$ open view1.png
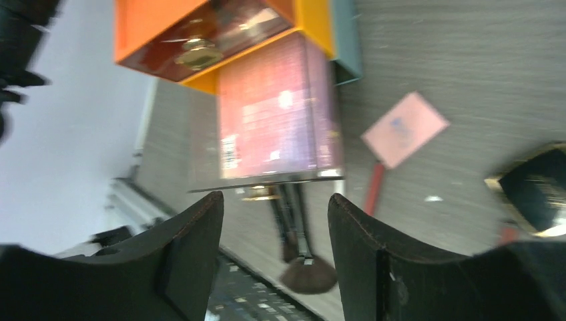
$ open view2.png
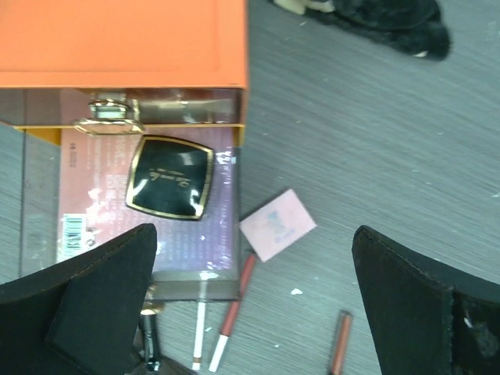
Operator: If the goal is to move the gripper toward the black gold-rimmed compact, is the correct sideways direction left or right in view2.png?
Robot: left
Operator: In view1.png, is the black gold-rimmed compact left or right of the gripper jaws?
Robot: right
